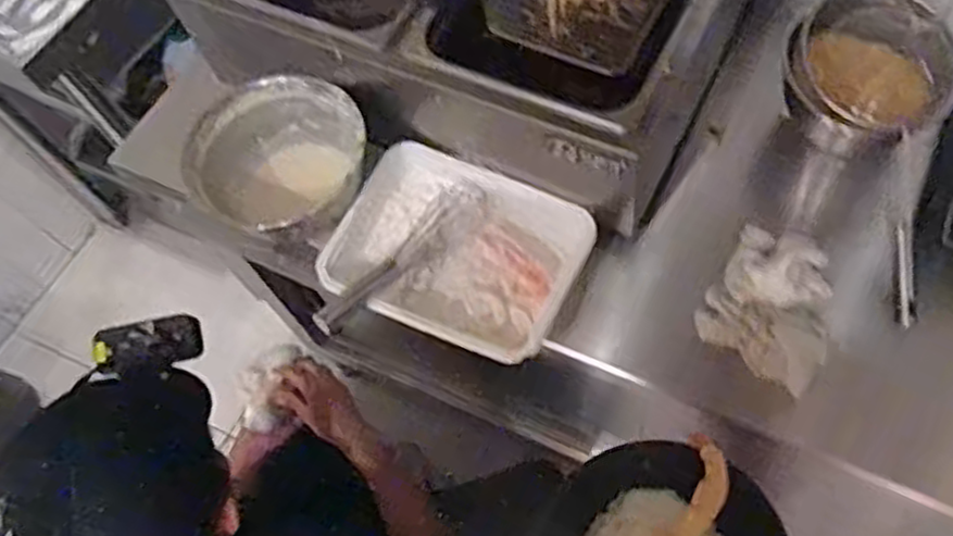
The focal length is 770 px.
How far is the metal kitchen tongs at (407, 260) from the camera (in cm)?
83.7
